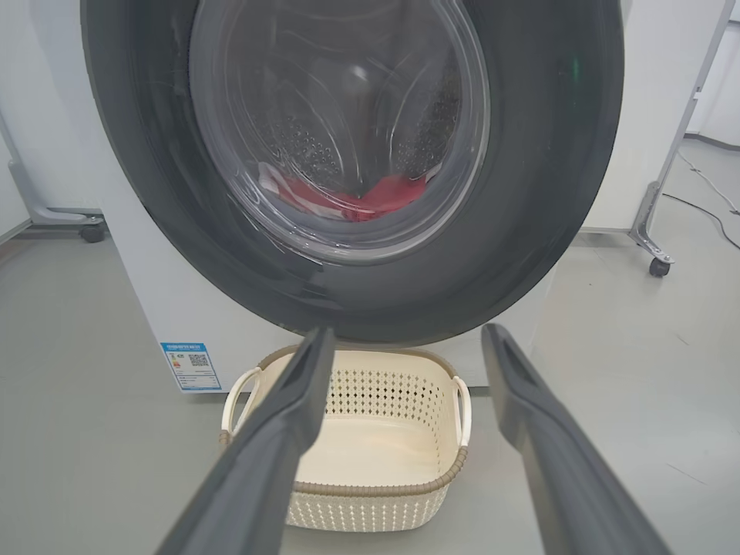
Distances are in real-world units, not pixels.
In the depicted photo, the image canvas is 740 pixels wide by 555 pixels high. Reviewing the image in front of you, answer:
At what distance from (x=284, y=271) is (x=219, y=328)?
0.17 metres

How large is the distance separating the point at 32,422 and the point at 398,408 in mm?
580

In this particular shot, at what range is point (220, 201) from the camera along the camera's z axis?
453 mm

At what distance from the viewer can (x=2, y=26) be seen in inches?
33.43

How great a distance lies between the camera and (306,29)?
0.42 meters

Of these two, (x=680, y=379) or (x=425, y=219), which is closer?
(x=425, y=219)

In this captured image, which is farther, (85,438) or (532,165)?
(85,438)

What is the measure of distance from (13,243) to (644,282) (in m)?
1.75

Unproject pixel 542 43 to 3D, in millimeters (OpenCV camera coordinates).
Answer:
(122, -166, 260)

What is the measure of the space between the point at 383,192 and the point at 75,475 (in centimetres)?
58.3

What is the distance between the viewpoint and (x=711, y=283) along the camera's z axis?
3.192ft

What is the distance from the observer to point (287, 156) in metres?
0.51

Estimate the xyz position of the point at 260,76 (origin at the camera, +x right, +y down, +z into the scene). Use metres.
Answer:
(-0.123, -0.231, 0.453)

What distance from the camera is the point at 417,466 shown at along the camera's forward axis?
530 millimetres

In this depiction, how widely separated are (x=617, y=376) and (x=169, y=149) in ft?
2.67

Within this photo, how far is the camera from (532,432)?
0.247 feet

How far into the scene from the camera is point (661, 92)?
34.77 inches

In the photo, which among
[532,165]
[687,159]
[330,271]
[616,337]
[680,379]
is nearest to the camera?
[532,165]

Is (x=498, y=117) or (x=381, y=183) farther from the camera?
(x=381, y=183)

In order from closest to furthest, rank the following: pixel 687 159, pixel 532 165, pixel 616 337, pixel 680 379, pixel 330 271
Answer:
pixel 532 165 → pixel 330 271 → pixel 680 379 → pixel 616 337 → pixel 687 159

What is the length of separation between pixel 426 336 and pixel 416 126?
260mm

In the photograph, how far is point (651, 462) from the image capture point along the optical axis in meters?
0.53

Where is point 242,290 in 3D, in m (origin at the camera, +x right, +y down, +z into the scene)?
(-0.149, 0.015, 0.464)
